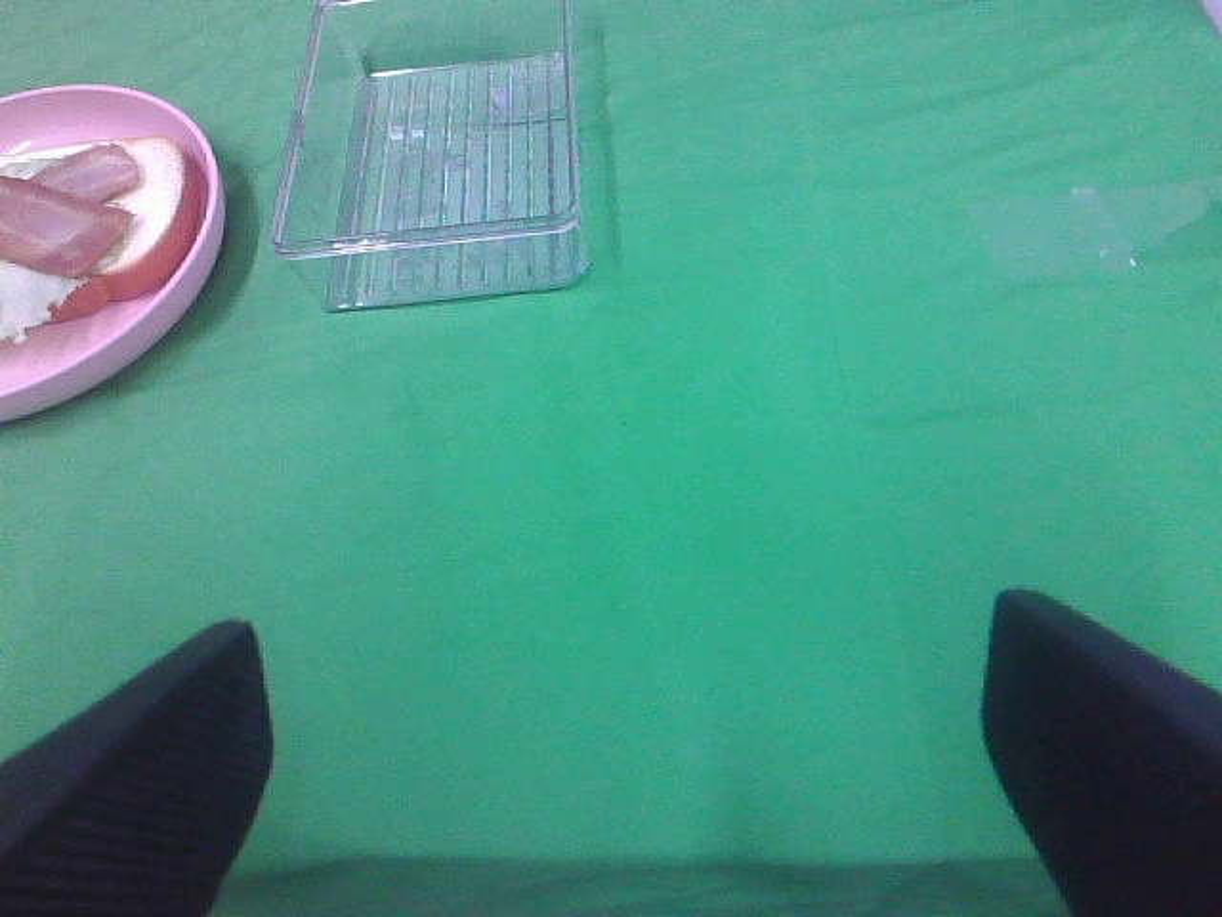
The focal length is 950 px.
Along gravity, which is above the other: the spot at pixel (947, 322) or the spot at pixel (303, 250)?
the spot at pixel (303, 250)
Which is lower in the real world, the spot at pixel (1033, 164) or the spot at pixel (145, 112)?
the spot at pixel (1033, 164)
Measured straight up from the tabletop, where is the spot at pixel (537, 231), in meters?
approx. 0.034 m
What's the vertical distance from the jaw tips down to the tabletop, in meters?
approx. 0.211 m
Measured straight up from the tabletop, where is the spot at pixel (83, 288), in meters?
approx. 0.023 m
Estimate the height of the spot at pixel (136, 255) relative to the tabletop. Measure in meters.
approx. 0.026 m
